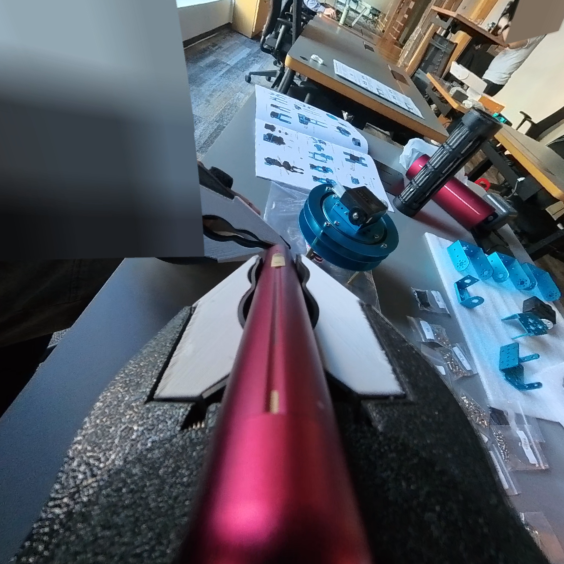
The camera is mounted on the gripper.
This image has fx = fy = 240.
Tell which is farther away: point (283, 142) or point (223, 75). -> point (223, 75)
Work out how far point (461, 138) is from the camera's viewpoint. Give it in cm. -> 38.1
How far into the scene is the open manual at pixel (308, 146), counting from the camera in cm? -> 50.7
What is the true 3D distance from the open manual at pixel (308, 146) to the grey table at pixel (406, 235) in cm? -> 27.6
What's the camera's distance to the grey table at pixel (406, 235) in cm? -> 44.5
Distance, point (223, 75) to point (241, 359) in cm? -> 340.2
